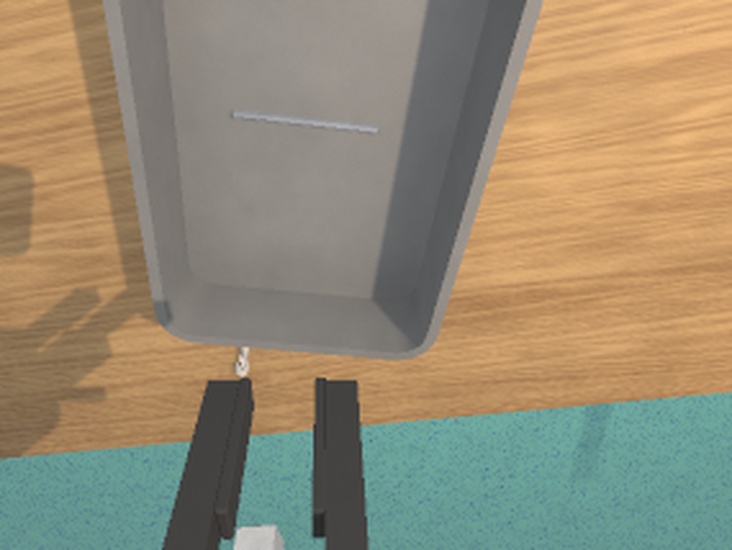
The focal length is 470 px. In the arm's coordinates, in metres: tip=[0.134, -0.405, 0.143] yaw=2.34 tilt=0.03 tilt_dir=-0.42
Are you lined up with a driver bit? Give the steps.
Driver bit: at (304, 122)
Where the gripper would land: (317, 145)
Offset right in the picture ~ -0.006 m
Offset up in the picture ~ 0.013 m
Picture right, in the arm's axes = (cos(yaw), sin(yaw)) = (cos(2.34), sin(2.34)) = (-0.696, 0.718)
Picture up, in the arm's axes = (-sin(yaw), cos(yaw)) = (-0.718, -0.696)
Move = offset right * picture right + offset up * picture up = -0.006 * (-0.696, 0.718) + 0.013 * (-0.718, -0.696) = (-0.005, -0.013) m
Goal = tip + move = (0.134, -0.405) + (-0.005, -0.013) = (0.129, -0.418) m
Distance to move = sqrt((-0.005)**2 + (-0.013)**2) = 0.014 m
Lined up (within 0.02 m)? 0.014 < 0.02, so yes
